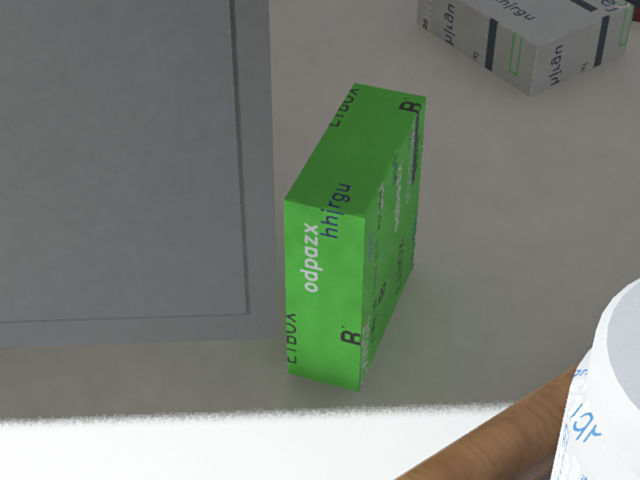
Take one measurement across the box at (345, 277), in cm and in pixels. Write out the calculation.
Real size ~ 11.1 cm
Opposite edges: (337, 386), (360, 84)
Size in the image = sqrt((360 - 337)**2 + (386 - 84)**2) = 303 px
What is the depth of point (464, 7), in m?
0.58
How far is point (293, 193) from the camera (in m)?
0.38
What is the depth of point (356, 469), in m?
0.39
